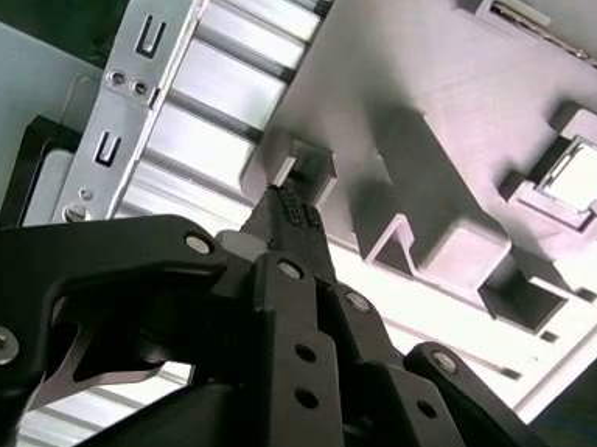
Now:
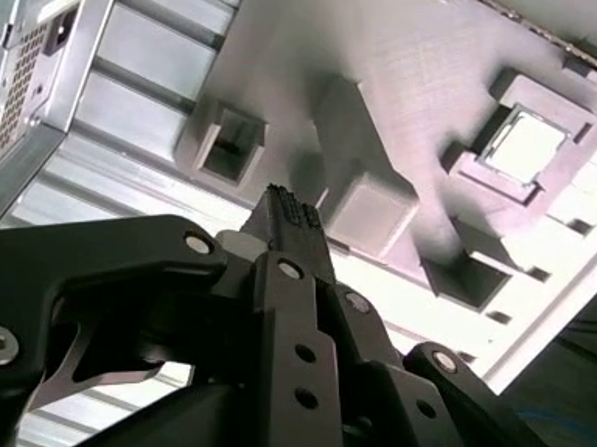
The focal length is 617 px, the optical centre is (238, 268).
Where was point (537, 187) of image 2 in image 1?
[592, 213]
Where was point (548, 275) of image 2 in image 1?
[596, 296]
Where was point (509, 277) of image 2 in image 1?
[564, 300]
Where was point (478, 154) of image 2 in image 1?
[536, 183]
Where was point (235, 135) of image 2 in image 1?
[303, 164]
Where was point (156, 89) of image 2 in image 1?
[225, 119]
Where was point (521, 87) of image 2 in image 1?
[582, 120]
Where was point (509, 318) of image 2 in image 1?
[556, 337]
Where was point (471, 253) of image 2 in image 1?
[530, 278]
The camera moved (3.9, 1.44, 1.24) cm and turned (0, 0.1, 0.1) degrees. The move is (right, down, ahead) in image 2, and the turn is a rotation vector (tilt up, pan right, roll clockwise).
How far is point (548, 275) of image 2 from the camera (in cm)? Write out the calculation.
Match in image 1: (596, 296)
Lens distortion: small
Corrected for the turn = (596, 296) rotated by (0, -0.1, -0.1) degrees = (595, 295)
Disparity in x = 595 - 548 = 47 px
Pixels from centre = 595 - 238 = 357 px
Depth = (focal length * move right - pixels from centre * move ahead) / disparity = (617 * 3.9 - 357 * 1.24) / 47 = (2406.3 - 442.68) / 47 = 1963.62 / 47 = 41.8 cm
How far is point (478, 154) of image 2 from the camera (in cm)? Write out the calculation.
Match in image 1: (536, 183)
Lens distortion: small
Corrected for the turn = (536, 183) rotated by (0, -0.1, -0.1) degrees = (535, 183)
Disparity in x = 535 - 478 = 57 px
Pixels from centre = 535 - 238 = 297 px
Depth = (focal length * move right - pixels from centre * move ahead) / disparity = (617 * 3.9 - 297 * 1.24) / 57 = (2406.3 - 368.28) / 57 = 2038.02 / 57 = 35.8 cm
